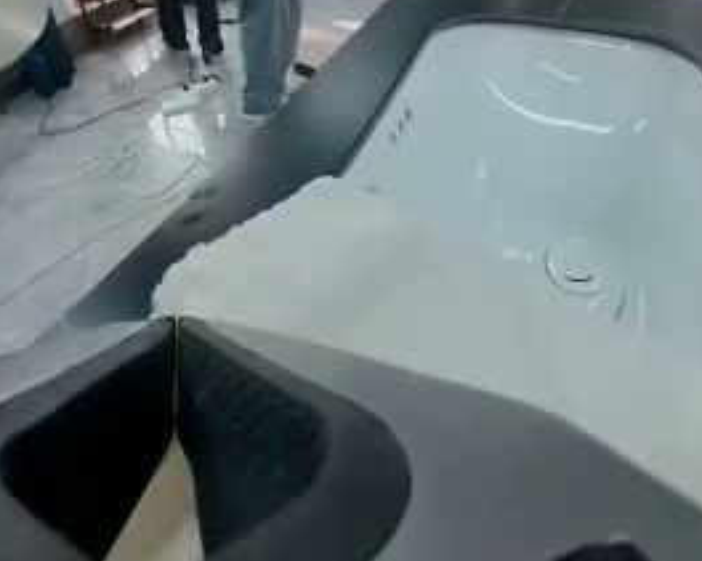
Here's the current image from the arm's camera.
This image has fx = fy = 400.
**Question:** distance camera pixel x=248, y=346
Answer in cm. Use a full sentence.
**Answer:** Pixel x=248, y=346 is at a depth of 9.9 cm.

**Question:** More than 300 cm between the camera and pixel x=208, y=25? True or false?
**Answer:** False.

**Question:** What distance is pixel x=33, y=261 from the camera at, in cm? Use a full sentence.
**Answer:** The camera sees pixel x=33, y=261 at a depth of 118.5 cm.

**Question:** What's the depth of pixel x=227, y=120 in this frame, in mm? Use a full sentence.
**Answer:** The camera is separated from pixel x=227, y=120 by 1706 mm.

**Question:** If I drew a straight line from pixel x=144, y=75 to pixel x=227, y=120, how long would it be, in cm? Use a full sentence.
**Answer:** A straight line from pixel x=144, y=75 to pixel x=227, y=120 would be 88.8 cm long.

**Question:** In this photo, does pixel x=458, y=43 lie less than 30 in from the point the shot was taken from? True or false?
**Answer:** True.

